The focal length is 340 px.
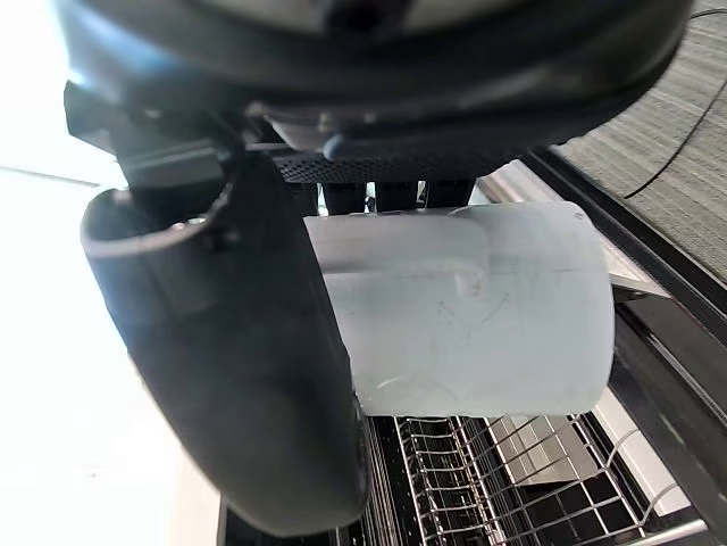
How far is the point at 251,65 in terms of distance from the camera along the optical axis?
41 mm

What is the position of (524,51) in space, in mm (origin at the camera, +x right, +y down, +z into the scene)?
(19, -28, 42)

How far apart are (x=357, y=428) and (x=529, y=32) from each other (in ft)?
0.24

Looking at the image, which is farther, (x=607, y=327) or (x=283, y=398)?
(x=607, y=327)

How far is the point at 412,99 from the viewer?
47mm

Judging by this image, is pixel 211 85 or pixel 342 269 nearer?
pixel 211 85

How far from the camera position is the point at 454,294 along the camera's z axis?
0.09 meters

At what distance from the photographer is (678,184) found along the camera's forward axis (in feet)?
2.18

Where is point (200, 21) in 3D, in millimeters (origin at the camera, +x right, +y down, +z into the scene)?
(-18, -28, 37)

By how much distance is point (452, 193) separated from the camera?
9.8cm

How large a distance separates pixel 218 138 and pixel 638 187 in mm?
925

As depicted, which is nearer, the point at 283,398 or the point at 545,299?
the point at 283,398

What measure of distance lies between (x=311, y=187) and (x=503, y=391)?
76mm

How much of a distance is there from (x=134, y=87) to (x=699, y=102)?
0.95 metres

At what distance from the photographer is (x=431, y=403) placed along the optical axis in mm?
96

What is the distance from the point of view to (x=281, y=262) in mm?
54

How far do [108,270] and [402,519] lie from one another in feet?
1.50

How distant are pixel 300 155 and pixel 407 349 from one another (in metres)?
0.05

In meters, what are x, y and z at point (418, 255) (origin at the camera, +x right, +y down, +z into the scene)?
(0.013, -0.006, 0.087)

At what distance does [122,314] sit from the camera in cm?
5.0

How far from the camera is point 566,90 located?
0.151 ft
